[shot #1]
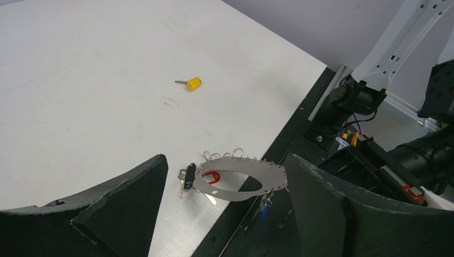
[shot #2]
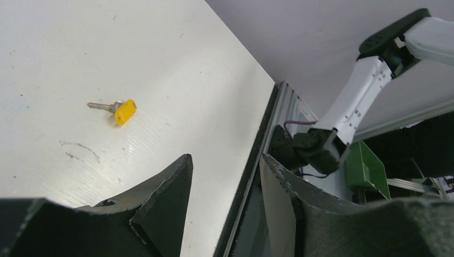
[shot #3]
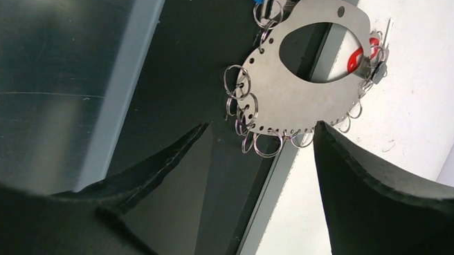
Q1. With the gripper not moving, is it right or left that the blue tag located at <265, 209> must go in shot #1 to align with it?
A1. left

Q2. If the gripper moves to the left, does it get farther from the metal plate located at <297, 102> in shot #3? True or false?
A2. true

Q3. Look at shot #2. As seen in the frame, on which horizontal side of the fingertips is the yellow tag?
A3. left

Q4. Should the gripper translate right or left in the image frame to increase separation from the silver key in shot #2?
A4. right

